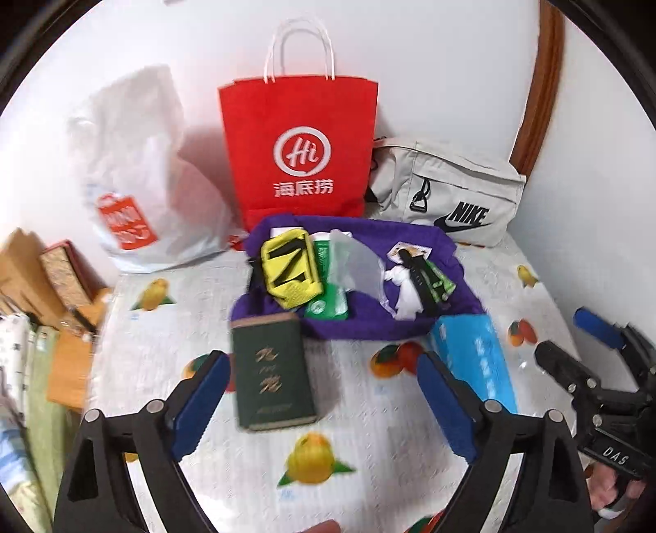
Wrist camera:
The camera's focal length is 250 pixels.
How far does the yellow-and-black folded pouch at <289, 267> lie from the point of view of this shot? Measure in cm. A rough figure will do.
~34 centimetres
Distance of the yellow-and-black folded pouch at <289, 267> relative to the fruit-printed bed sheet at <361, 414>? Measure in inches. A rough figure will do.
~8 inches
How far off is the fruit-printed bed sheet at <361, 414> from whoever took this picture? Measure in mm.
~269 millimetres
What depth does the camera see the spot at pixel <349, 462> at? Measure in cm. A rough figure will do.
~23 centimetres
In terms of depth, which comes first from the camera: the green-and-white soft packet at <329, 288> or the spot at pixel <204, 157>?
the green-and-white soft packet at <329, 288>
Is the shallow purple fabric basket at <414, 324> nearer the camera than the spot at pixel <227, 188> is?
yes
